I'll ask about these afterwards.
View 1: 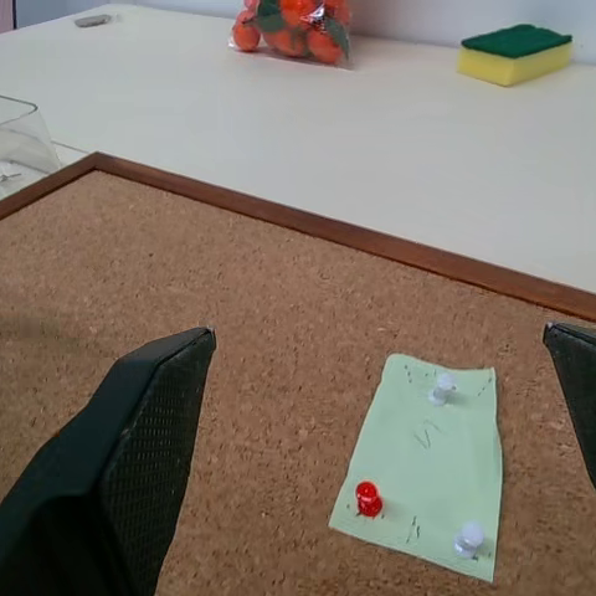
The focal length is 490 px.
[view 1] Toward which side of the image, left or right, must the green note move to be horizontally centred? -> left
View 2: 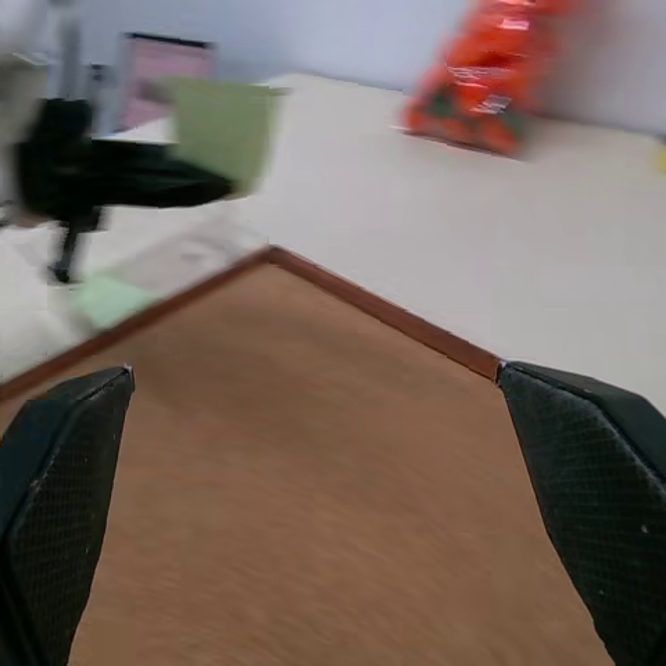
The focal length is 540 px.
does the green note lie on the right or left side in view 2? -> left
